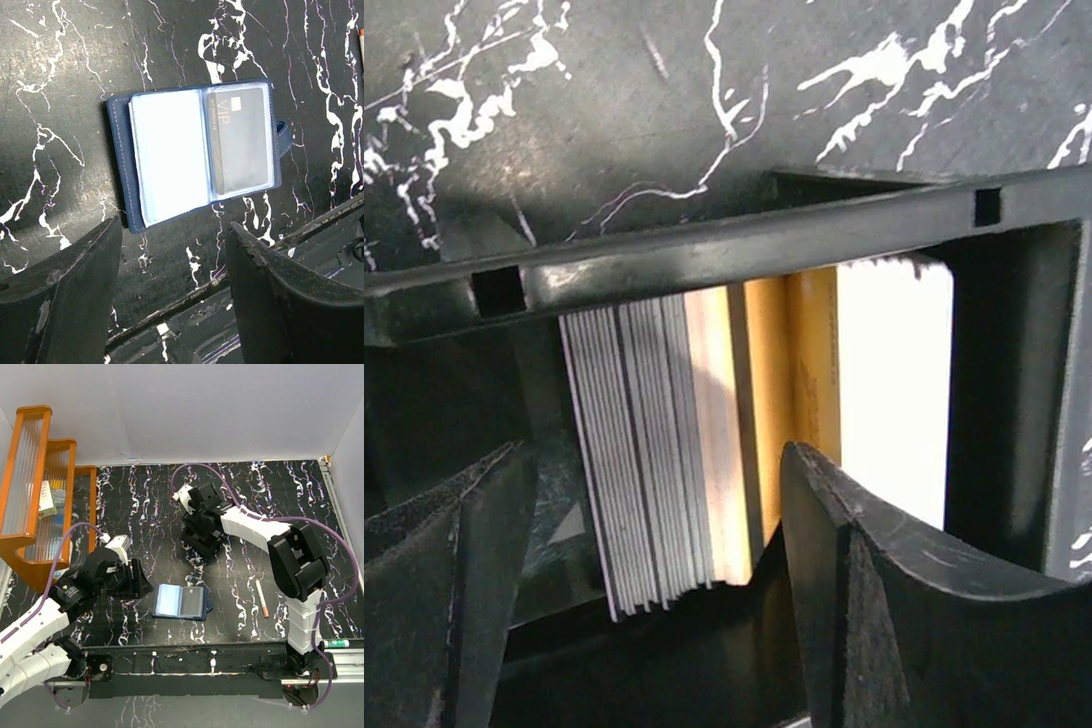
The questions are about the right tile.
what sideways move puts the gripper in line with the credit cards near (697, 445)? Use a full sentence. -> To line the gripper up with the credit cards near (697, 445), it needs to move 0.4 inches right.
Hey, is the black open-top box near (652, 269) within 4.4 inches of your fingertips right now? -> Yep.
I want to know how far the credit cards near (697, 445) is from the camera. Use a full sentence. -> Looking through the camera, the credit cards near (697, 445) are about 6.3 inches away.
